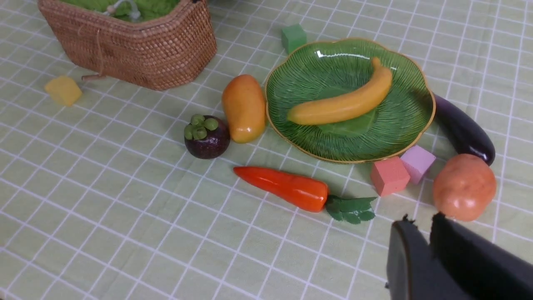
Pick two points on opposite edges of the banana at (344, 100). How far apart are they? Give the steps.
Physical size ≈ 15.4 cm
Edges: (305, 125), (391, 72)
Size in the image = √((391 - 305)² + (125 - 72)²) = 101 px
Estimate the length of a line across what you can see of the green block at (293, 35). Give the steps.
Physical size ≈ 4.4 cm
Edges: (282, 43), (303, 30)
Size in the image = √((303 - 282)² + (43 - 30)²) = 25 px
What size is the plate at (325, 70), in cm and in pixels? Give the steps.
Physical size ≈ 24.8 cm
Edges: (266, 109), (432, 93)
Size in the image = √((432 - 266)² + (109 - 93)²) = 167 px
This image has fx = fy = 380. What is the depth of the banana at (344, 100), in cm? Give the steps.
Depth = focal length × physical size / size in the image = 380 × 15.4 / 101 = 57.9 cm
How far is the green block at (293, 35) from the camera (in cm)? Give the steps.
Depth = focal length × physical size / size in the image = 380 × 4.4 / 25 = 66.9 cm
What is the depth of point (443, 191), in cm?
46.1
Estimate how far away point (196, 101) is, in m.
0.631
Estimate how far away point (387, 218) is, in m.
0.495
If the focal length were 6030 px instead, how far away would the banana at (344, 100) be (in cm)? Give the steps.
Depth = focal length × physical size / size in the image = 6030 × 15.4 / 101 = 919.4 cm
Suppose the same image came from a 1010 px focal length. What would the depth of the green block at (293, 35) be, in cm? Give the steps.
Depth = focal length × physical size / size in the image = 1010 × 4.4 / 25 = 177.8 cm
